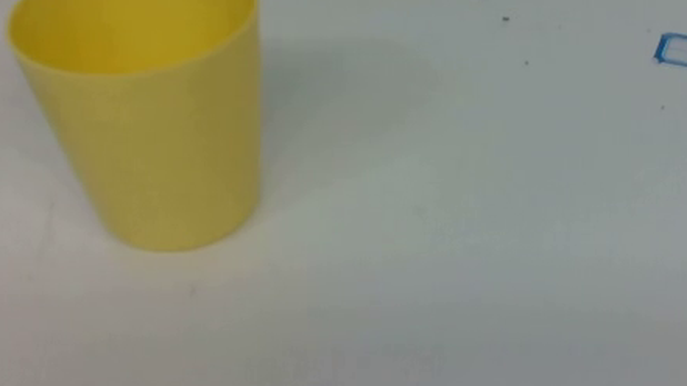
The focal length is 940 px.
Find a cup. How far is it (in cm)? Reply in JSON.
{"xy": [134, 44], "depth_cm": 33.8}
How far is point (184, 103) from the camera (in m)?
0.276
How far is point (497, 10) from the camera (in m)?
0.419
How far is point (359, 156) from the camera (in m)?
0.349
